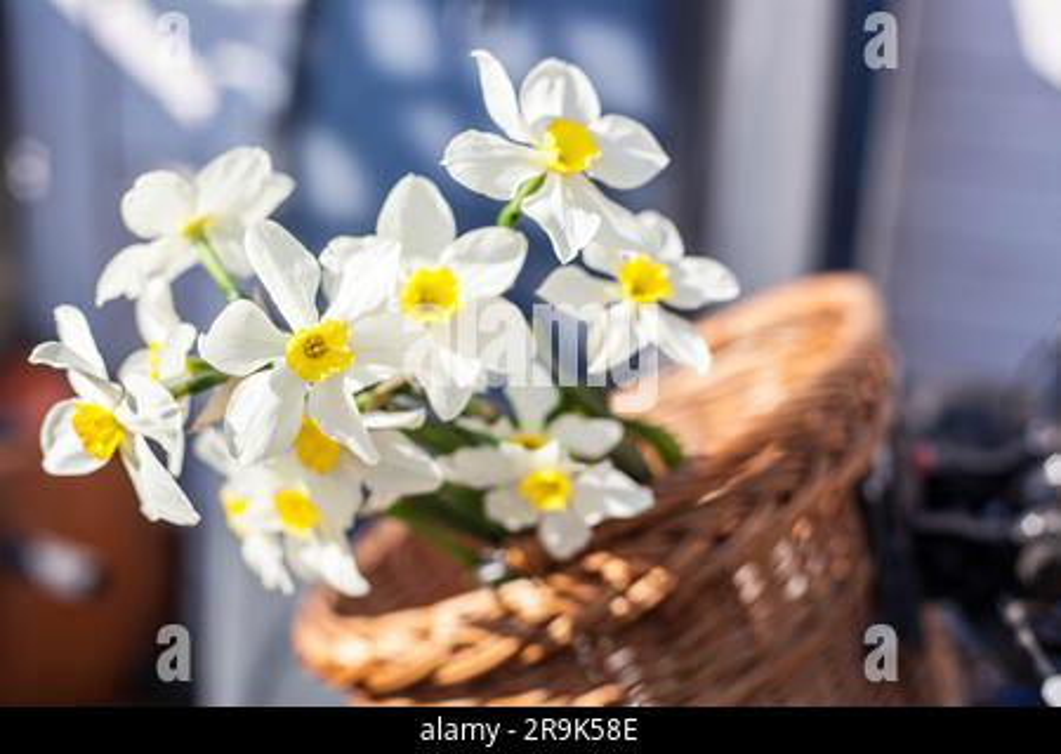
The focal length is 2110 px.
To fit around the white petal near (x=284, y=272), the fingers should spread 1.5 cm.
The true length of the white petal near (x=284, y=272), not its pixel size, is 2.9 cm.
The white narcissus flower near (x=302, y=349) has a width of 5.0 cm.
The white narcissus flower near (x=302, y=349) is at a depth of 52.9 cm.
